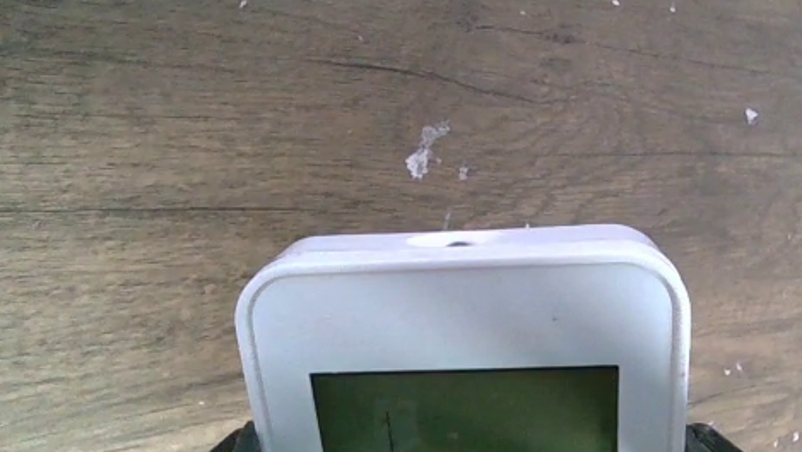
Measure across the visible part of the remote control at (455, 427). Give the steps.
True span ~ 5.3 cm
Edges: (257, 427), (683, 427)
Apparent span = 683 - 257 = 426 px
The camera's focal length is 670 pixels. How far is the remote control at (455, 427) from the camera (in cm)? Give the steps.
Distance from the camera = focal length * true span / apparent span = 670 * 5.3 / 426 = 8.3 cm
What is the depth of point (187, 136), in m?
0.18
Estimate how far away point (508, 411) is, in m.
0.08
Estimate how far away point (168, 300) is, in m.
0.18
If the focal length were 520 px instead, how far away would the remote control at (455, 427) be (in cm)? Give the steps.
Distance from the camera = focal length * true span / apparent span = 520 * 5.3 / 426 = 6.5 cm
